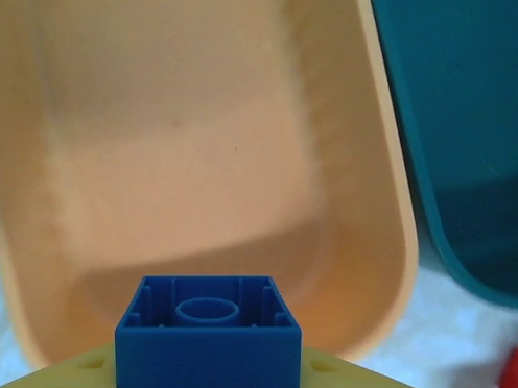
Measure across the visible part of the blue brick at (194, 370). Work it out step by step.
True span ≈ 3.0 cm
Edges: (117, 370), (299, 370)
Apparent span = 299 - 117 = 182 px
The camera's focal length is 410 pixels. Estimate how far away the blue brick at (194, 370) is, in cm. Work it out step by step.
Depth = focal length · true span / apparent span = 410 · 3.0 / 182 = 6.8 cm
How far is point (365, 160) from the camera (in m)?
0.19
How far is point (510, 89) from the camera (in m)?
0.24
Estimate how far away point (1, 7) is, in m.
0.19
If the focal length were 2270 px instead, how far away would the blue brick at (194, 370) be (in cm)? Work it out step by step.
Depth = focal length · true span / apparent span = 2270 · 3.0 / 182 = 37.4 cm
